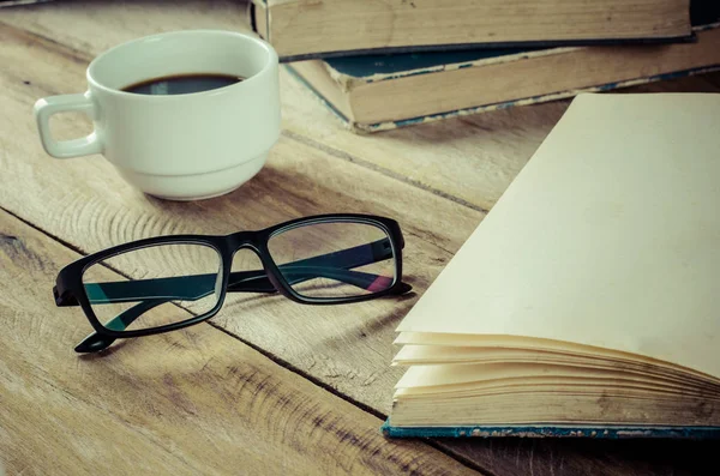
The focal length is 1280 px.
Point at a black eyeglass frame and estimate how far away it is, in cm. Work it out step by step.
Position in the image: (226, 252)
Opposite edges: (53, 290), (403, 245)
Apparent span = sqrt((403 - 53)**2 + (290 - 245)**2) = 353 px
Actual span ~ 13.9 cm
Depth = focal length * actual span / apparent span = 1280 * 13.9 / 353 = 50.4 cm
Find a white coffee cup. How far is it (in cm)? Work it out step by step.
Position in the image: (177, 121)
Opposite edges: (37, 126), (277, 104)
Apparent span = sqrt((277 - 37)**2 + (126 - 104)**2) = 241 px
Actual span ~ 10.3 cm
Depth = focal length * actual span / apparent span = 1280 * 10.3 / 241 = 54.7 cm
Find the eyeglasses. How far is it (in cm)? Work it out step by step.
Position in the image: (209, 273)
Opposite edges: (55, 300), (403, 245)
Apparent span = sqrt((403 - 55)**2 + (300 - 245)**2) = 352 px
Actual span ~ 14.1 cm
Depth = focal length * actual span / apparent span = 1280 * 14.1 / 352 = 51.3 cm
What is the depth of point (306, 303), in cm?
49.9
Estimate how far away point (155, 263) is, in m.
0.526
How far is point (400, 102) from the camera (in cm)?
62.6
